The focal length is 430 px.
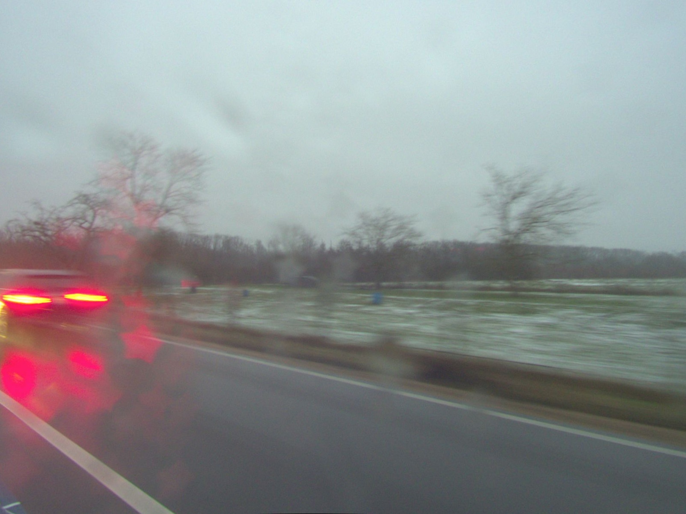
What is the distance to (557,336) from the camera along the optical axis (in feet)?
51.9

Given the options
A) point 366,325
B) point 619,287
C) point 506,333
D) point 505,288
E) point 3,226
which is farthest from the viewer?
point 505,288

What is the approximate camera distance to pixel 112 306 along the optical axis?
8.20 meters

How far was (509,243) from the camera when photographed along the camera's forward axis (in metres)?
37.1

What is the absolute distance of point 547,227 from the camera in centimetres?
3393

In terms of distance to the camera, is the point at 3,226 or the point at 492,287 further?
the point at 492,287

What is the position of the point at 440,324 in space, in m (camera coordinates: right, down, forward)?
(4.09, 2.81, 18.48)

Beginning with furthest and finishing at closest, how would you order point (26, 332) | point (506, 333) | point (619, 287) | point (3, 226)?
point (619, 287) > point (3, 226) > point (506, 333) > point (26, 332)

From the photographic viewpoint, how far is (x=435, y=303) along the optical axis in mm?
31128

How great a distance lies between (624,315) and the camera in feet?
74.0

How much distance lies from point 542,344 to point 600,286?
31.6 meters

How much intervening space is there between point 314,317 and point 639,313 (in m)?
17.3

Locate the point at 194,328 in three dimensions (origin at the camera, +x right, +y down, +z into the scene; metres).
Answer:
(-5.48, 2.56, 15.49)

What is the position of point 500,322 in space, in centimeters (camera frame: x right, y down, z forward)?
(708, 288, 1980)

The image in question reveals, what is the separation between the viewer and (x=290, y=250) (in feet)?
186

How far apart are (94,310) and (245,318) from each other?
1299 centimetres

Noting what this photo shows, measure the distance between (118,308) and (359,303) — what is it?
22916 mm

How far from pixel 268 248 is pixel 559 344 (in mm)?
48988

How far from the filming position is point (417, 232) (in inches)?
1916

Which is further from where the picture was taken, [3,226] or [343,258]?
[343,258]

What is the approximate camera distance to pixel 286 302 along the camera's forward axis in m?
31.9

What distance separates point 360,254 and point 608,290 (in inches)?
1004
